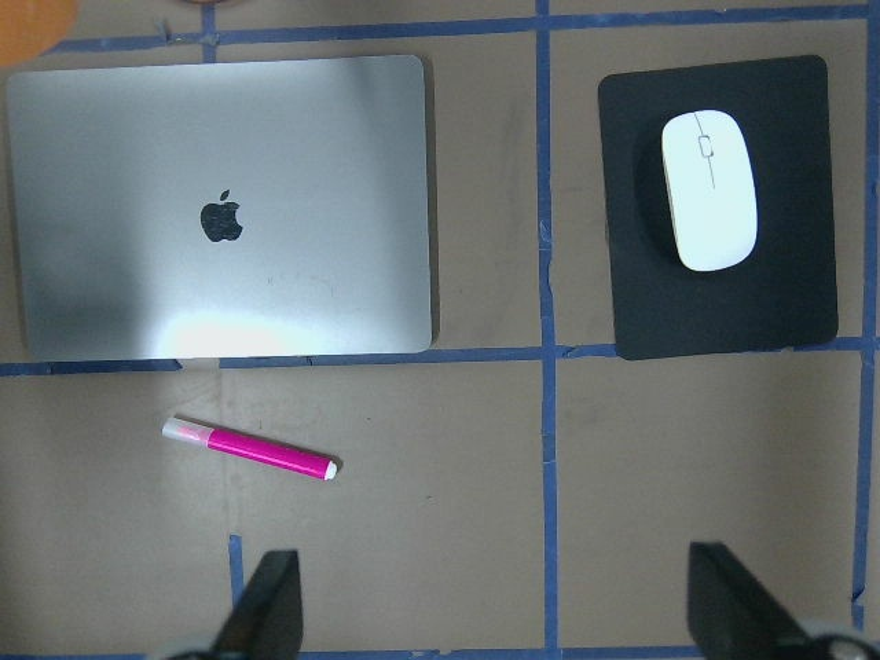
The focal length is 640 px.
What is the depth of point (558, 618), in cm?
50.3
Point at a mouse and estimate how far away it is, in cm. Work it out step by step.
Position in the image: (707, 164)
Endpoints: (698, 110), (723, 269)
Span in the image = √((723 - 698)² + (269 - 110)²) = 161 px
Physical span ≈ 11.3 cm
Depth = focal length · physical span / span in the image = 640 · 11.3 / 161 = 44.9 cm
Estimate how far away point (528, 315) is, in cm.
48.0
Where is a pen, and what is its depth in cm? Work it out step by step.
Position in the image: (224, 440)
Endpoints: (163, 425), (336, 471)
Span in the image = √((336 - 163)² + (471 - 425)²) = 179 px
Physical span ≈ 13.7 cm
Depth = focal length · physical span / span in the image = 640 · 13.7 / 179 = 49.0 cm
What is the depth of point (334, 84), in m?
0.462
